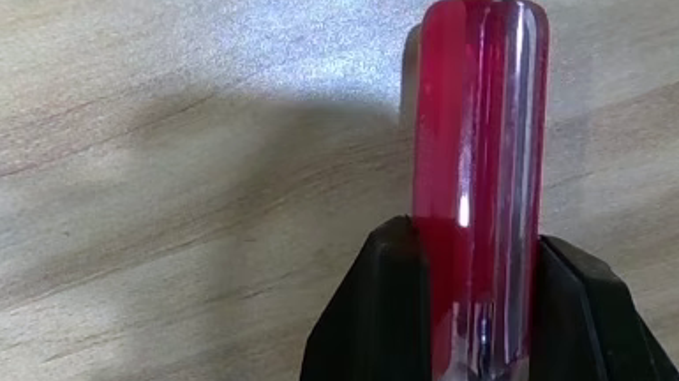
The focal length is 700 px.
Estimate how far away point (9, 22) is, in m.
0.119
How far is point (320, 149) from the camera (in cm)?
12.6
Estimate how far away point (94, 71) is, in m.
0.121
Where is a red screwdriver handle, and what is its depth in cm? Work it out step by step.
Position in the image: (478, 143)
Opposite edges: (414, 224), (537, 231)
Span in pixels = √((537 - 414)² + (231 - 224)²) = 123 px
Real span ≈ 2.0 cm
Depth = focal length · real span / span in pixels = 700 · 2.0 / 123 = 11.4 cm
